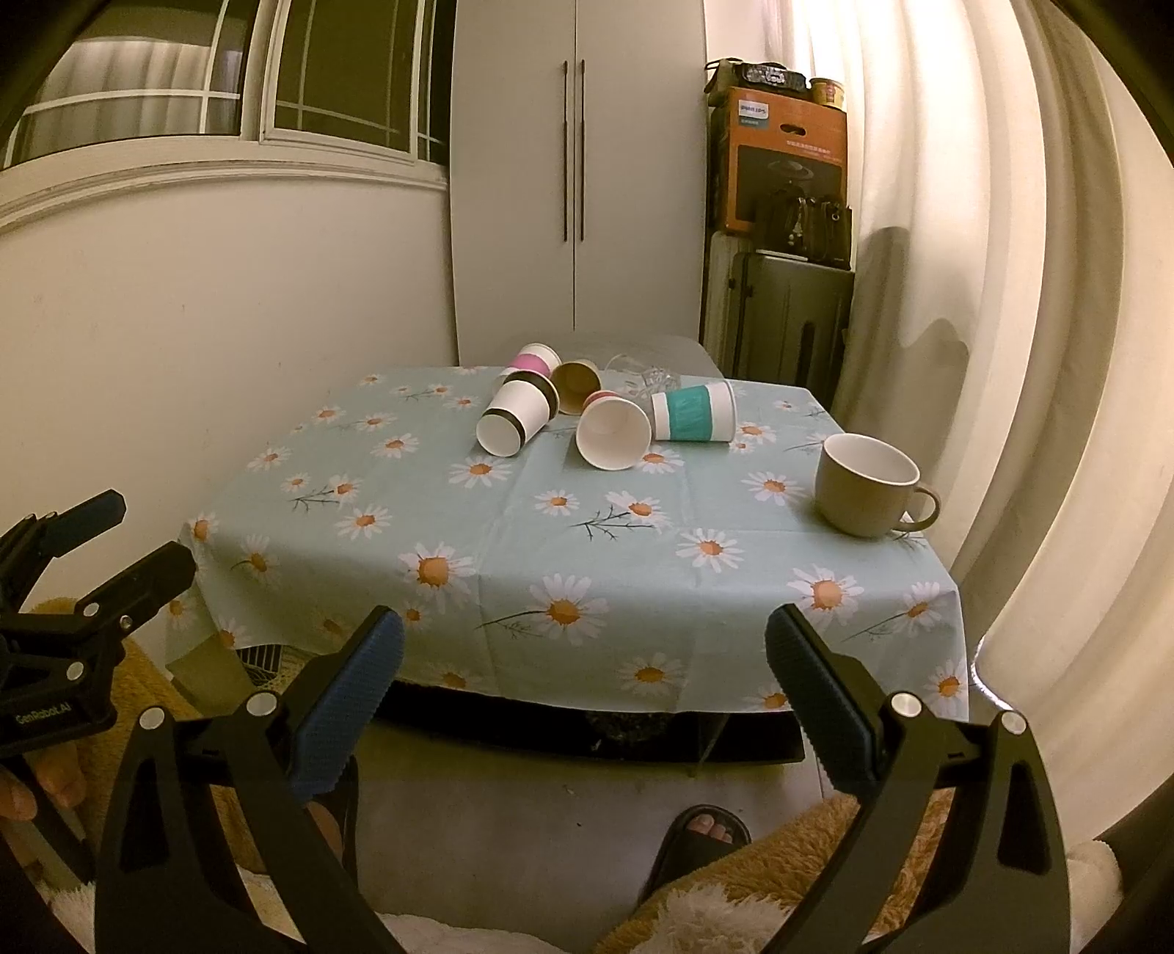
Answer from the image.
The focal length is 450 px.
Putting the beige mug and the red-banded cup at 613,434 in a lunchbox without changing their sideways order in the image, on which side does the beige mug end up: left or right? right
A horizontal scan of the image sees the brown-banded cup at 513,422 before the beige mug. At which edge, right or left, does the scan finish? right
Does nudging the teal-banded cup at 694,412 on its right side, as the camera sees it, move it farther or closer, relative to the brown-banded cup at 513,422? closer
